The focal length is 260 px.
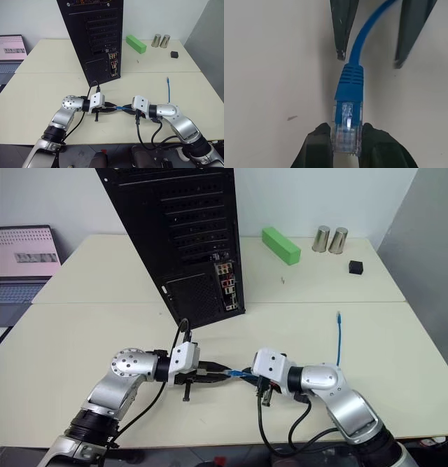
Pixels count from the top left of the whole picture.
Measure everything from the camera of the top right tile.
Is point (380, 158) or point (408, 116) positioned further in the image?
point (408, 116)

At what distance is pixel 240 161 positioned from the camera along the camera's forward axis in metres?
0.137

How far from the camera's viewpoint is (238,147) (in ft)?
0.473

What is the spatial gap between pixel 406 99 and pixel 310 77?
0.065 metres

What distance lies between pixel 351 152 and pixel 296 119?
7.2cm

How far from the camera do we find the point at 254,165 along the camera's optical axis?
0.135m

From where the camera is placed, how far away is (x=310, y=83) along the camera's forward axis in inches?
6.87

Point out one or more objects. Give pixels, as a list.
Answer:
- blue ethernet cable (348, 125)

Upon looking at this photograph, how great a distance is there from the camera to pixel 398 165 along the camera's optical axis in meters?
0.069

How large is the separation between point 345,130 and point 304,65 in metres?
0.104

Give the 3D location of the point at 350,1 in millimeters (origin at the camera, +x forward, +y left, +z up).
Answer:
(124, -6, 38)

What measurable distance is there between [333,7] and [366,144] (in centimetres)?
7.2

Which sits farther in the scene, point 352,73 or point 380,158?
point 352,73

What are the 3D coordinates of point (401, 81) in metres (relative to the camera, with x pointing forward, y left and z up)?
(0.168, -0.042, 0.001)

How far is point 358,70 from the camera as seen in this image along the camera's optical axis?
0.110 meters

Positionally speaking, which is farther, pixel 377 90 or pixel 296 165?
pixel 377 90

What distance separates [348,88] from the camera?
102 mm

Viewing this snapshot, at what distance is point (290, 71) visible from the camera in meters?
0.184
